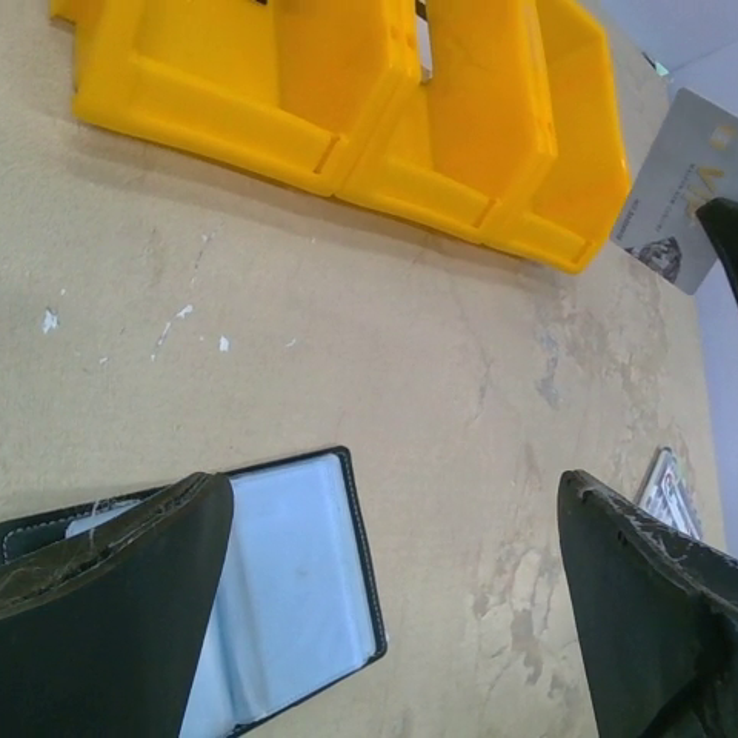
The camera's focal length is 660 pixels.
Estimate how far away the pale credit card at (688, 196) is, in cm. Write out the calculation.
True size ≈ 7.9 cm
Endpoints: (649, 266), (734, 116)
Size in pixels = sqrt((734 - 649)^2 + (266 - 116)^2) = 172 px
Depth = focal length * true size / size in pixels = 660 * 7.9 / 172 = 30.3 cm
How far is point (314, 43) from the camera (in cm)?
31.6
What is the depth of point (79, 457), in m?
0.235
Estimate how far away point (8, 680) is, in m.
0.069
